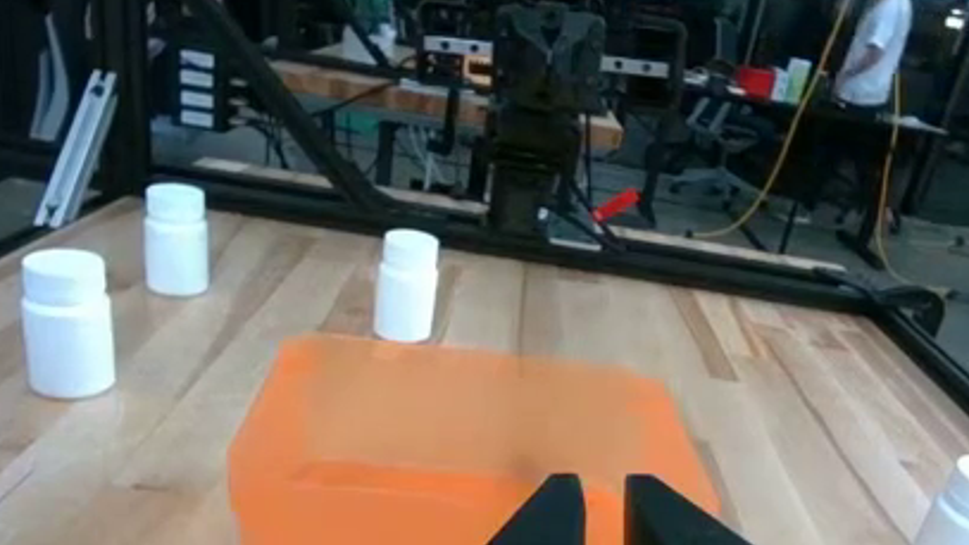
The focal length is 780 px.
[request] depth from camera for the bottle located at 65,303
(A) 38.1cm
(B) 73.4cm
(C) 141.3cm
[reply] A
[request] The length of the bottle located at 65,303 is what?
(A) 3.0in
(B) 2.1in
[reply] A
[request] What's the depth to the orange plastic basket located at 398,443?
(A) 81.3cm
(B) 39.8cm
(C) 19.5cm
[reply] B
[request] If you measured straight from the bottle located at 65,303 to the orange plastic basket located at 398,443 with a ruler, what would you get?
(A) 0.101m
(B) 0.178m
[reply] B
